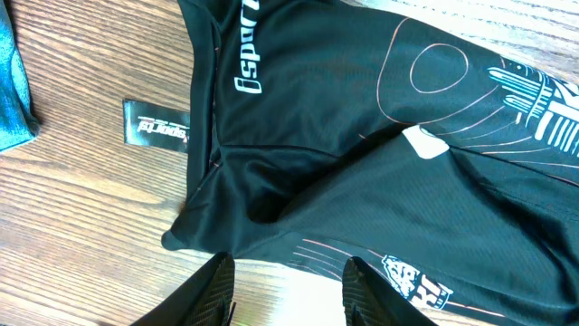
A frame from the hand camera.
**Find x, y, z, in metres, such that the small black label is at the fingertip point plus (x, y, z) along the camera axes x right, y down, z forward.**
(-0.087, -0.060, 0.095)

